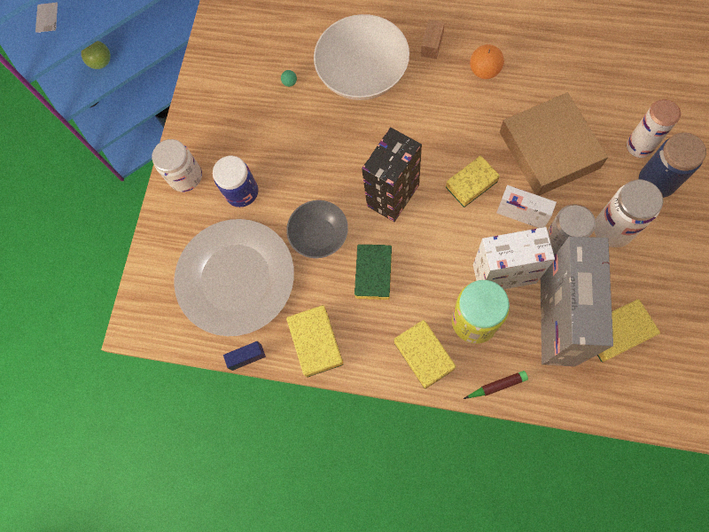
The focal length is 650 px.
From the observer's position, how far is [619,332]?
113.2 centimetres

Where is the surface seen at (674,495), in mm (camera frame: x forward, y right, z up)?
(1786, 886, -633)

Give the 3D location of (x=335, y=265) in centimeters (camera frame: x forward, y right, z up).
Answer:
(124.0, -3.7, 0.1)

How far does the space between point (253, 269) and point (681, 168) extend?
789 millimetres

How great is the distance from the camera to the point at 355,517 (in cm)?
182.8

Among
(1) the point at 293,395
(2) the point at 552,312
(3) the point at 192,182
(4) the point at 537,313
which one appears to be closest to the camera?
(2) the point at 552,312

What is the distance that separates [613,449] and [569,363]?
862 mm

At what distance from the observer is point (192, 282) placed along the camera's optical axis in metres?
1.241

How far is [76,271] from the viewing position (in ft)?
6.898

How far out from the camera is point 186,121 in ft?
4.441

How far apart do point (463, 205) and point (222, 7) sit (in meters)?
0.703

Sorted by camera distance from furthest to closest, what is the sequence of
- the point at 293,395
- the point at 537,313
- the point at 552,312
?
the point at 293,395 > the point at 537,313 > the point at 552,312

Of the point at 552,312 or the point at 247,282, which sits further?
the point at 247,282

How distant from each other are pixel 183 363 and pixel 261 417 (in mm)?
768

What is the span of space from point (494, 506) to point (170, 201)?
122.0 centimetres

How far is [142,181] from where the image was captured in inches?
85.83

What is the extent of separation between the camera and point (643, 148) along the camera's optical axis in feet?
4.001

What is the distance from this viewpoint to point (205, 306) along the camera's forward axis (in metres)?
1.227

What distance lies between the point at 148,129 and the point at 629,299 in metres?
1.680

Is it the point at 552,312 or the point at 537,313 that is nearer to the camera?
the point at 552,312

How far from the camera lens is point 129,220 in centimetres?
214.2

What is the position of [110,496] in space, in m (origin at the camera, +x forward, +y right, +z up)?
(1.892, -0.715, -0.674)
